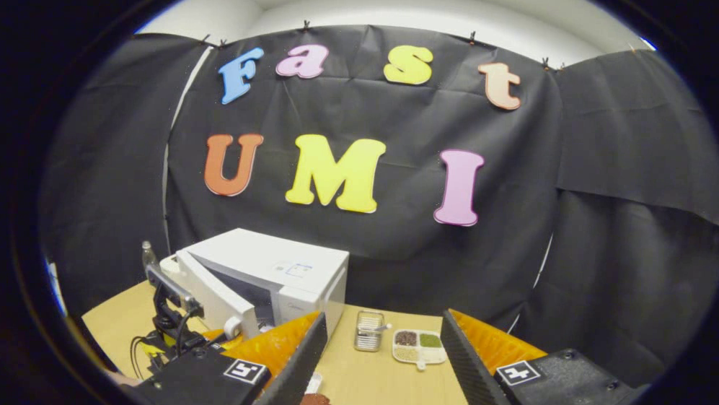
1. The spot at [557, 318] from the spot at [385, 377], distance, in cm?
67.0 cm.
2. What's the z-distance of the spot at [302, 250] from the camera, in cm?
66.9 cm.
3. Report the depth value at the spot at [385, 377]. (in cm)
41.7 cm.
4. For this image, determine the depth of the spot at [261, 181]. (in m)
0.910 m.
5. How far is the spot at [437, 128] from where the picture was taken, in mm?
788 mm.
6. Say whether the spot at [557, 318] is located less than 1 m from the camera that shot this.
Yep.
